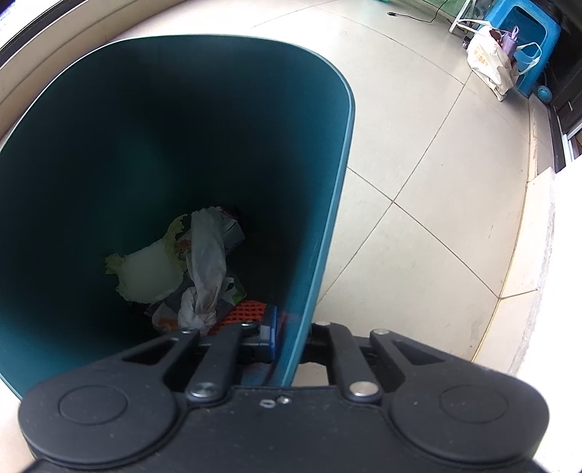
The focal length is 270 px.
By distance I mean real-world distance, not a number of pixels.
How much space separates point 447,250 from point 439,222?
5.0 centimetres

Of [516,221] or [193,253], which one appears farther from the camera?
[516,221]

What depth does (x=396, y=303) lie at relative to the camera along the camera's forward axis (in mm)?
348

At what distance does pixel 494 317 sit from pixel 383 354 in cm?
40.8

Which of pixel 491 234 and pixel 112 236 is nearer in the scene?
pixel 112 236

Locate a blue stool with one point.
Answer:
(527, 32)

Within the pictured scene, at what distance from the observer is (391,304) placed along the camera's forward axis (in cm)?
34.7

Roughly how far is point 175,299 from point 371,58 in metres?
0.67

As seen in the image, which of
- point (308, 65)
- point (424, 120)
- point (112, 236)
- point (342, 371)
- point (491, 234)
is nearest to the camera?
point (342, 371)

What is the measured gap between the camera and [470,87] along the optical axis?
551 millimetres

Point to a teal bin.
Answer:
(327, 189)

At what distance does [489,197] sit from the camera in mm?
423

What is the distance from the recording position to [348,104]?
93 mm

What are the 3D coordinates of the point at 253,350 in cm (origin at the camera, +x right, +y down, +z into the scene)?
(-1.4, 3.7, 8.9)

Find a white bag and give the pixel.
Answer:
[490,61]

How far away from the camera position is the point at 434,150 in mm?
444

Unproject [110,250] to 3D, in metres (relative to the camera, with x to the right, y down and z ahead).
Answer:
(-0.190, 0.005, 0.235)

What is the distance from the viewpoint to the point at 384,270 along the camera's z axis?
362 mm

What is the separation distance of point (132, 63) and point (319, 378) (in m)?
0.38

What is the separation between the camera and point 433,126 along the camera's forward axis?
46.7cm
